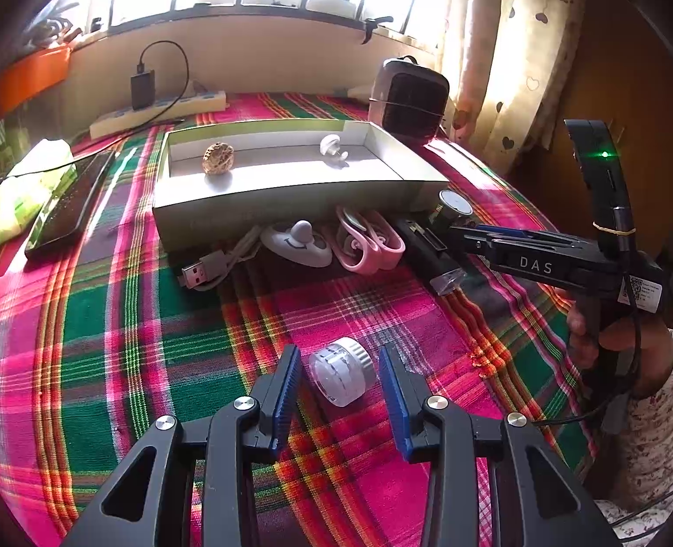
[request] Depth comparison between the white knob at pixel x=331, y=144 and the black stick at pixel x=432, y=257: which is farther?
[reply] white knob
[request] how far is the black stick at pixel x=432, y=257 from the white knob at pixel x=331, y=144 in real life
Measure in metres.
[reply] 0.172
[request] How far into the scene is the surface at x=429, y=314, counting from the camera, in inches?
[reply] 6.4
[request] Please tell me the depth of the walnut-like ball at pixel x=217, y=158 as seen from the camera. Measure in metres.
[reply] 0.207
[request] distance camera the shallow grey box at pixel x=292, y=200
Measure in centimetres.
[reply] 17.1
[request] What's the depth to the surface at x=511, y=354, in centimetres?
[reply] 15.3
